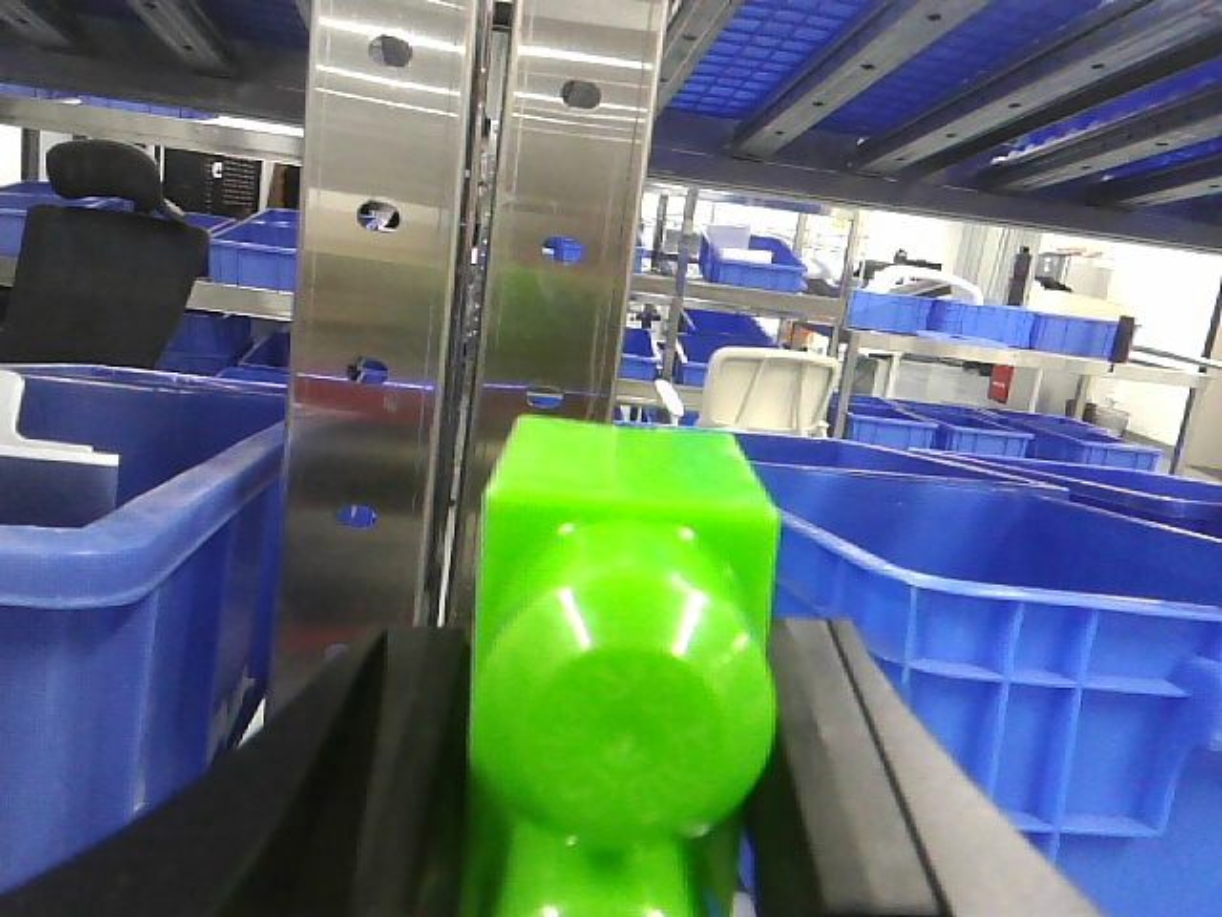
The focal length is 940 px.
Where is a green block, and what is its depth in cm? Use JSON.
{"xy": [623, 629], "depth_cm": 8.1}
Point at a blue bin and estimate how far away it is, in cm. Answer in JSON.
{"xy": [993, 629], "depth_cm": 29.7}
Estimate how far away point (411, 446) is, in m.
0.298
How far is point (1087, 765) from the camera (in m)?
0.304
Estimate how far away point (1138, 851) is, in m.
0.309
